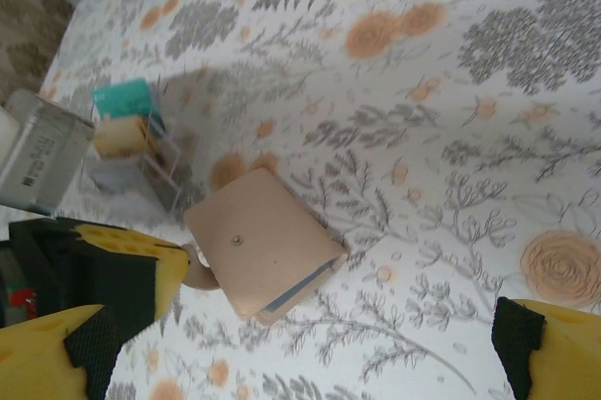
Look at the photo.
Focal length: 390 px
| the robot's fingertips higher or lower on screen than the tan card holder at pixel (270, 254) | lower |
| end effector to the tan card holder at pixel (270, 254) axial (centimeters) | 14.2 |
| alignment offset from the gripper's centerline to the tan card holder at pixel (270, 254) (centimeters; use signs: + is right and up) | (-2.0, -8.7) |
